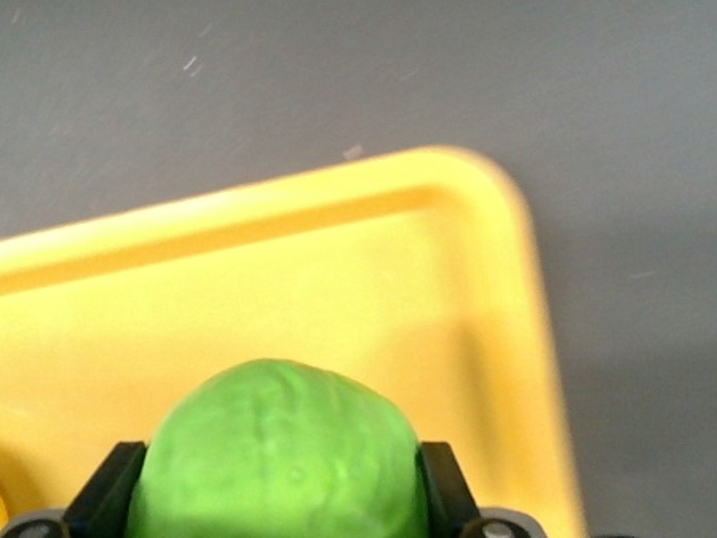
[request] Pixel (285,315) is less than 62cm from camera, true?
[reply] Yes
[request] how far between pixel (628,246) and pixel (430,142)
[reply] 9.6cm
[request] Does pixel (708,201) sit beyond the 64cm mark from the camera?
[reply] No
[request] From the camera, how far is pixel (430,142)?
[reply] 27.0cm
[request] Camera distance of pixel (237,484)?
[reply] 11.5cm
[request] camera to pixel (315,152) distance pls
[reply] 27.1cm
